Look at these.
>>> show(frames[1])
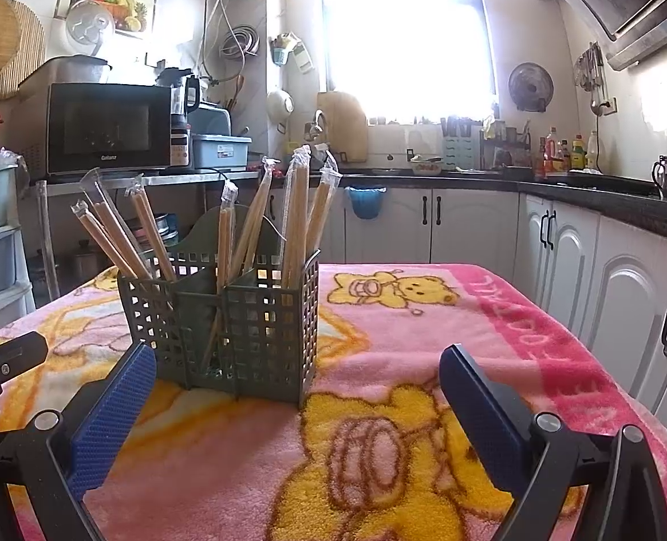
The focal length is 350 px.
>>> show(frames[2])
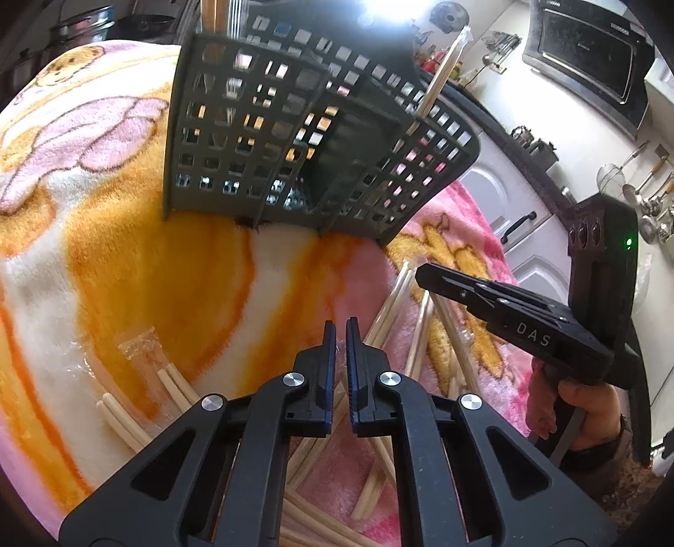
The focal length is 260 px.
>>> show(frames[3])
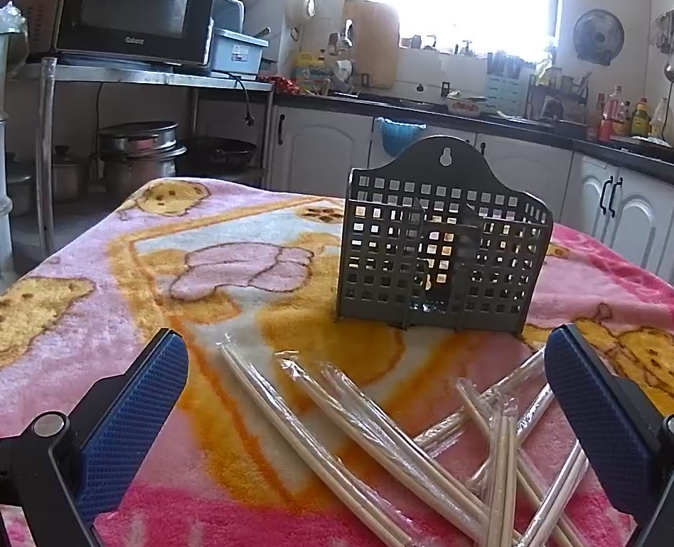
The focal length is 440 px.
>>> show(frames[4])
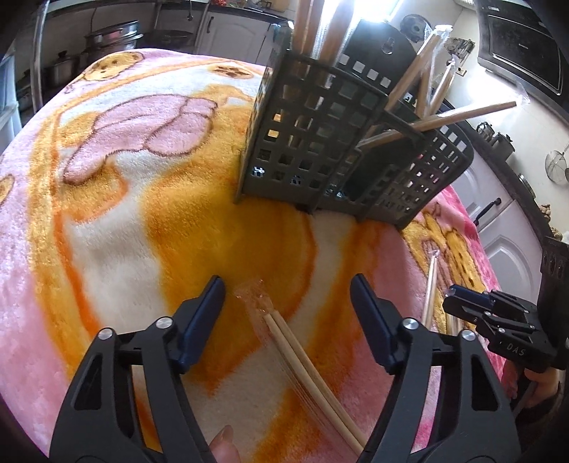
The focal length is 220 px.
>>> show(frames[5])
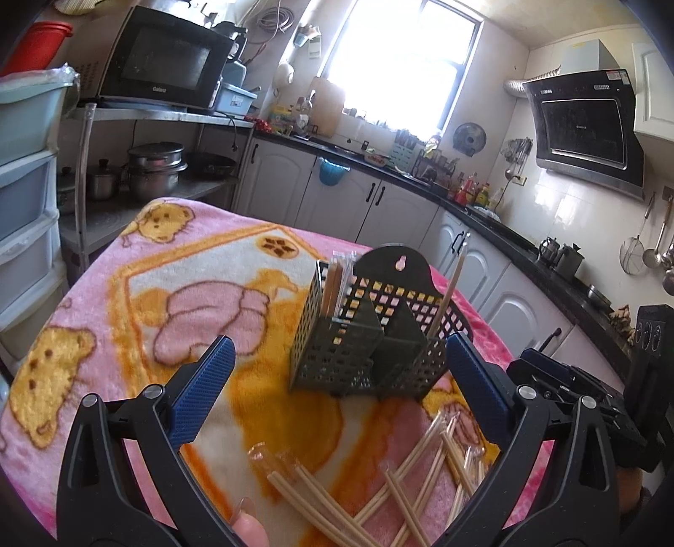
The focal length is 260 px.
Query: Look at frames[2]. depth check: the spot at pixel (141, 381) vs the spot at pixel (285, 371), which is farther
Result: the spot at pixel (285, 371)
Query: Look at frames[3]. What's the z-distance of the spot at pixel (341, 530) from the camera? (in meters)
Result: 0.183 meters
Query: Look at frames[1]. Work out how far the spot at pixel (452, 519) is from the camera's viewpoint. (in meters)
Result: 0.161 meters
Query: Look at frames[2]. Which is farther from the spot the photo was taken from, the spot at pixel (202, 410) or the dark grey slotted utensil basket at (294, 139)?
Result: the dark grey slotted utensil basket at (294, 139)
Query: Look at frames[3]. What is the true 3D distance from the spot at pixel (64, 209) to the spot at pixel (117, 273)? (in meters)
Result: 0.720 meters
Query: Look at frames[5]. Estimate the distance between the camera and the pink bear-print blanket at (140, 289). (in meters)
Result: 0.273 meters
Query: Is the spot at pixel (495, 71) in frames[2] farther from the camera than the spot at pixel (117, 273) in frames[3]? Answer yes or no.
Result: yes
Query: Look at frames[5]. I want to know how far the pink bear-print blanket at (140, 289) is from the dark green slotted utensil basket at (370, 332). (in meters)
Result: 0.298 meters
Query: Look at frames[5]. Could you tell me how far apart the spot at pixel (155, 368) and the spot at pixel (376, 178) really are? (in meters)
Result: 1.483 meters
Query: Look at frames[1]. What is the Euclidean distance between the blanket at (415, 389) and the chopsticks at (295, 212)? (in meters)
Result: 0.187 meters
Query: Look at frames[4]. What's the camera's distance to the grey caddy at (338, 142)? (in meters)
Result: 0.125 meters
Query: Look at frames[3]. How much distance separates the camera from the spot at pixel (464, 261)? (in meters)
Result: 0.352 meters
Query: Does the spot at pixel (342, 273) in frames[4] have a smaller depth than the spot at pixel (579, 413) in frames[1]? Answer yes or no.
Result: yes
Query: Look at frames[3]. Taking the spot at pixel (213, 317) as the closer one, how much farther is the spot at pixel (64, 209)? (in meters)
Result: 0.580 meters
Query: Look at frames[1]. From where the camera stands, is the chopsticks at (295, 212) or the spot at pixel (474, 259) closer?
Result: the chopsticks at (295, 212)
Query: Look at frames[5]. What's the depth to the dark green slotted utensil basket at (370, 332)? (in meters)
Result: 0.221 meters
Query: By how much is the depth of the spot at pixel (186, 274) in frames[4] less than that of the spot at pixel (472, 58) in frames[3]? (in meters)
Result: 1.841 meters
